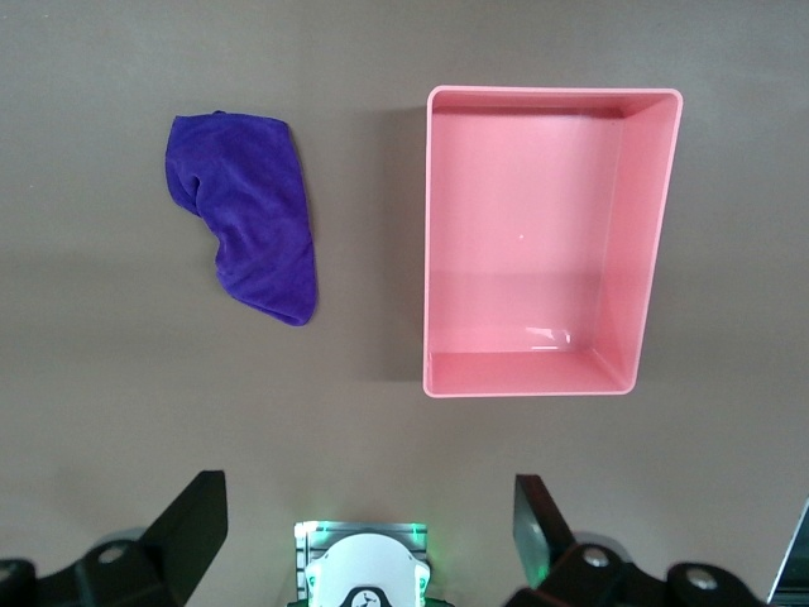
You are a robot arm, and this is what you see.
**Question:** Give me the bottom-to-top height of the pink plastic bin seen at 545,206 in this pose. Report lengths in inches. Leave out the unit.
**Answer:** 3.7

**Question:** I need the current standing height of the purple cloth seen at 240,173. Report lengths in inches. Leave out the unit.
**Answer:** 1.6

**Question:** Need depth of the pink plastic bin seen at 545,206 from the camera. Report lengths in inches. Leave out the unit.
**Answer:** 22.8

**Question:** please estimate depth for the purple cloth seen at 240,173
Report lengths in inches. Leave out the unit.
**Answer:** 21.0

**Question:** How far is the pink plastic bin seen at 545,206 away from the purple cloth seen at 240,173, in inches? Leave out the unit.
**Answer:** 13.8

